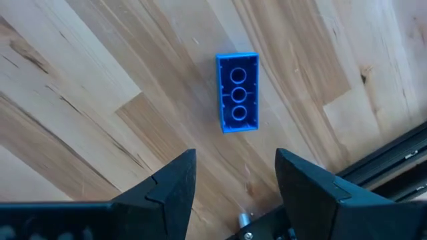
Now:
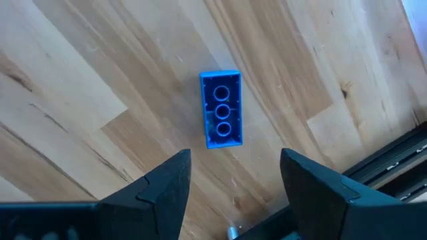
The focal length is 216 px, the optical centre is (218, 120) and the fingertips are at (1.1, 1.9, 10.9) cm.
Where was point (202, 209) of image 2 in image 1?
[215, 196]
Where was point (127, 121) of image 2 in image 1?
[142, 105]
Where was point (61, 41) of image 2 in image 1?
[76, 21]
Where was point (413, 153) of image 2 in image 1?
out of view
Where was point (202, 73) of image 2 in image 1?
[219, 54]
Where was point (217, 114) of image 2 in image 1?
[233, 97]
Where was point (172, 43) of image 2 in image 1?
[188, 24]
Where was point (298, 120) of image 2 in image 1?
[314, 106]
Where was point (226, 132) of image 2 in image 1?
[241, 116]
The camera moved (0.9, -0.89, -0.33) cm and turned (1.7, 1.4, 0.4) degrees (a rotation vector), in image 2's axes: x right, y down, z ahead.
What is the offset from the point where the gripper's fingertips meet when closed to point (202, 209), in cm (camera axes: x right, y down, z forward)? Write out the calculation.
Same point in image 1: (215, 196)
Lens distortion: small
Corrected for the turn = (215, 196) rotated by (-1.7, -1.4, -0.4) degrees = (210, 203)
Shift in x = 210 - 202 = 8 px, too small to triangulate
Depth: about 24.8 cm
Right of the camera = (x - centre x) * depth / focal length = (202 - 218) * 24.8 / 216 = -1.8 cm
Down from the camera = (y - centre y) * depth / focal length = (209 - 120) * 24.8 / 216 = 10.2 cm
Offset = (right, down, depth) - fingertips = (-1.8, 10.2, 24.8) - (1.1, 1.9, 10.9) = (-2.9, 8.3, 13.9) cm
Between the fingers? no
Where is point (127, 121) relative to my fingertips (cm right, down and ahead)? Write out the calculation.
Same point in image 1: (142, 105)
Lens distortion: small
Corrected for the turn = (142, 105) rotated by (-1.7, -1.4, -0.4) degrees = (136, 112)
Shift in x = 136 - 127 = 9 px, too small to triangulate
Depth: about 19.8 cm
Right of the camera = (x - centre x) * depth / focal length = (127 - 218) * 19.8 / 216 = -8.3 cm
Down from the camera = (y - centre y) * depth / focal length = (121 - 120) * 19.8 / 216 = 0.1 cm
Offset = (right, down, depth) - fingertips = (-8.3, 0.1, 19.8) - (1.1, 1.9, 10.9) = (-9.4, -1.8, 8.9) cm
Between the fingers? no
